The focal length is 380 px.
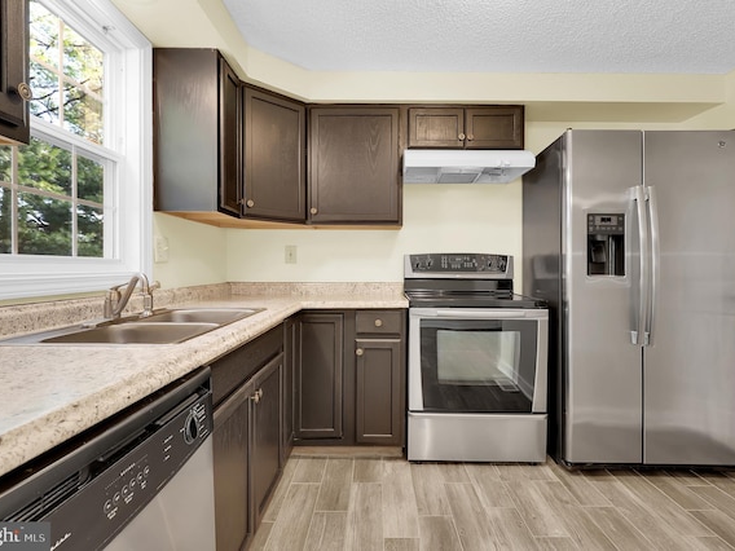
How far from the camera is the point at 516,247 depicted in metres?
2.77

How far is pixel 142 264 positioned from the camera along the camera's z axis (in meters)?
1.85

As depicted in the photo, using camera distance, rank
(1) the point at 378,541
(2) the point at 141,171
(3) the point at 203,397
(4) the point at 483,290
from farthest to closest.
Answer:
1. (4) the point at 483,290
2. (2) the point at 141,171
3. (1) the point at 378,541
4. (3) the point at 203,397

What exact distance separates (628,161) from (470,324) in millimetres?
1206

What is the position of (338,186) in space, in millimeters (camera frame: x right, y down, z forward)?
(-185, -570, 2467)

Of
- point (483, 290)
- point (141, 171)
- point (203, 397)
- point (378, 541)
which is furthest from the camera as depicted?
point (483, 290)

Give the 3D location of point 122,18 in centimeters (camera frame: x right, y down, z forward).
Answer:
(-106, -112, 169)

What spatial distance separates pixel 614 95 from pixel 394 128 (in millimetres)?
1408

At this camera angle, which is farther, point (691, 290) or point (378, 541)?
point (691, 290)

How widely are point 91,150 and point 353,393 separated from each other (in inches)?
68.2

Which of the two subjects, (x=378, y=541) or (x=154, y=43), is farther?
(x=154, y=43)

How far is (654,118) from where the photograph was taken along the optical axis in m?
2.68

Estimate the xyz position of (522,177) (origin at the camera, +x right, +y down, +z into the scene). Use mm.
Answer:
(1119, -705, 2743)

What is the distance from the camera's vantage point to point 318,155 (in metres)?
2.46

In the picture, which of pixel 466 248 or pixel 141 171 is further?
pixel 466 248

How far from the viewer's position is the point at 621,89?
2396 millimetres

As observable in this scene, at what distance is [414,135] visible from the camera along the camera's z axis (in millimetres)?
2455

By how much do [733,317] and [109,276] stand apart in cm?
306

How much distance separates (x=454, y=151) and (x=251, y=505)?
2103mm

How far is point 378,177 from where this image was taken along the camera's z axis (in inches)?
96.9

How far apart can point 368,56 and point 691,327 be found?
2346mm

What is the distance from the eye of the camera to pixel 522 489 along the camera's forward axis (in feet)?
6.29

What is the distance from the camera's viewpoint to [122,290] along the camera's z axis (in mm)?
1645
